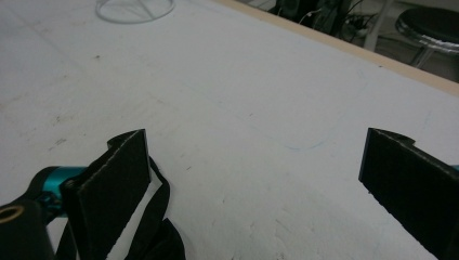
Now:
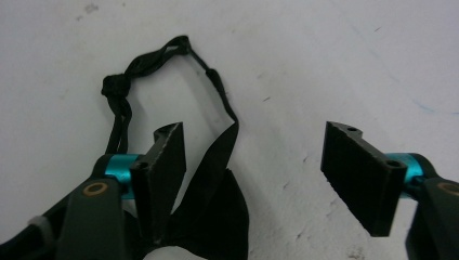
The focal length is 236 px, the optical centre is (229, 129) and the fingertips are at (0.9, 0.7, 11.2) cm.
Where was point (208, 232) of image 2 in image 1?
out of view
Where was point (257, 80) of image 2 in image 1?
[180, 158]
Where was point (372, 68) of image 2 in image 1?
[254, 135]
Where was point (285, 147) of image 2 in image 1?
[207, 196]
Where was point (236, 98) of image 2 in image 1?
[167, 172]
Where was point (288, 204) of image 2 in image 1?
[217, 235]
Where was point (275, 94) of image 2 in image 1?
[194, 164]
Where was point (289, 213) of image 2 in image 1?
[220, 243]
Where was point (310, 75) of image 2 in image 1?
[215, 147]
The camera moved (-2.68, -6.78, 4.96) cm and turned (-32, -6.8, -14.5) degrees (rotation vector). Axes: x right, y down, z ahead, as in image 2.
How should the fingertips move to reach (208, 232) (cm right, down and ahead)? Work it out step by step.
Match in image 1: out of view, so can't triangulate
Depth: about 10.9 cm
Right of the camera = (x - centre x) * depth / focal length = (208 - 229) * 10.9 / 236 = -1.0 cm
Down from the camera = (y - centre y) * depth / focal length = (232 - 129) * 10.9 / 236 = 4.8 cm
From the fingertips = (right, down, depth) - fingertips = (-1.0, 4.8, 10.9) - (0.9, 0.7, 11.2) = (-1.9, 4.1, -0.3) cm
Between the fingers? no
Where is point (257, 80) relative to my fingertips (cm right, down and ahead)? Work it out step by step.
Match in image 1: (180, 158)
Lens distortion: small
Corrected for the turn = (180, 158) rotated by (32, 6.8, 14.5) degrees = (217, 10)
Disparity in y = 10 - 80 = -70 px
Pixels from centre = 10 - 129 = -119 px
Depth = (focal length * move down - pixels from centre * move ahead) / disparity = (236 * (-6.78) - (-119) * 4.96) / (-70) = (-1600.08 - (-590.24)) / (-70) = -1009.84 / (-70) = 14.4 cm
Right of the camera = (x - centre x) * depth / focal length = (257 - 229) * 14.4 / 236 = 1.7 cm
Down from the camera = (y - centre y) * depth / focal length = (80 - 129) * 14.4 / 236 = -3.0 cm
From the fingertips = (right, down, depth) - fingertips = (1.7, -3.0, 14.4) - (0.9, 0.7, 11.2) = (0.8, -3.7, 3.2) cm
Between the fingers? no
